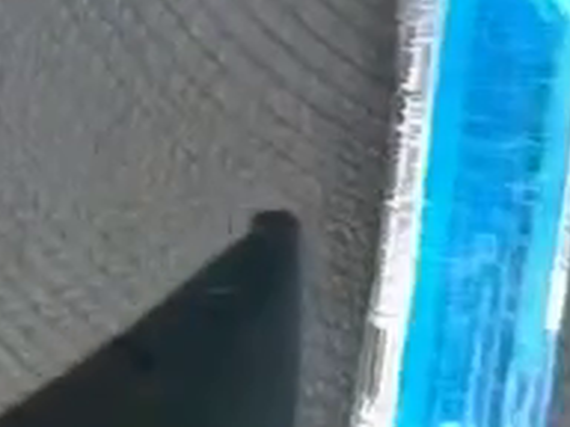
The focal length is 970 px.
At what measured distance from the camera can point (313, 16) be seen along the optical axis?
0.167m

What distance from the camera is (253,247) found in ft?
0.314

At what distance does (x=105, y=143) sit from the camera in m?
0.183

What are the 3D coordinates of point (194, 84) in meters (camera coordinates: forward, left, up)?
(0.176, 0.016, 0.024)

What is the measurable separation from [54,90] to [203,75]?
2.9cm

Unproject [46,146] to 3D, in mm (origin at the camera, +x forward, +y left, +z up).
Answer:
(186, 44, 13)

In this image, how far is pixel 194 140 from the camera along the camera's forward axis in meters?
0.178

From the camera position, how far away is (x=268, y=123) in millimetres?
174

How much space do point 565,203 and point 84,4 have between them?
0.092m

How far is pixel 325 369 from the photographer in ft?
0.600

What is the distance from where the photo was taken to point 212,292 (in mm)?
86

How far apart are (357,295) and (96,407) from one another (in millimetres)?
114

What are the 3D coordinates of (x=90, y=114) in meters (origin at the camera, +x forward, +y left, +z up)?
(0.182, 0.036, 0.019)

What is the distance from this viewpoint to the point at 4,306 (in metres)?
0.198

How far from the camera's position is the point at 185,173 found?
18.1 centimetres
